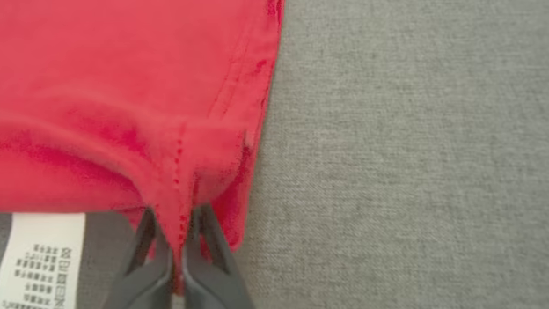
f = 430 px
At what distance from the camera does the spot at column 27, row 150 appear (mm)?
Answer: 151 mm
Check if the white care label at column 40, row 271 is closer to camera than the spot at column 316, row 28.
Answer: yes
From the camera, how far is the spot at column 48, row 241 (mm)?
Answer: 116 mm
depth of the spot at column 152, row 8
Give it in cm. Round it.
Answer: 22 cm
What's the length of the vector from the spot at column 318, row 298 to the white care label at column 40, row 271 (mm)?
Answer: 84 mm
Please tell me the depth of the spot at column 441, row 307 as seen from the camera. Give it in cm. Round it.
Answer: 13 cm
